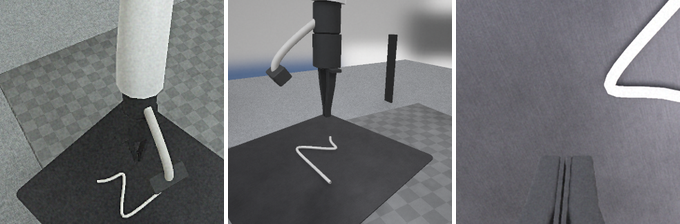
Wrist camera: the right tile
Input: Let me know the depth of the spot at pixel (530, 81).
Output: 22.1 cm.
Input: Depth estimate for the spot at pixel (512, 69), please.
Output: 21.8 cm.
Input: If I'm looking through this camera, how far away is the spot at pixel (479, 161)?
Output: 25.9 cm.
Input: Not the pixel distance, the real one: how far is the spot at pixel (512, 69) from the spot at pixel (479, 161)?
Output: 7.6 cm.
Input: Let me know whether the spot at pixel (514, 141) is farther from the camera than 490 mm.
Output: No.
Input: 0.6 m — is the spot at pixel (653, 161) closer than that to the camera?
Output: Yes.
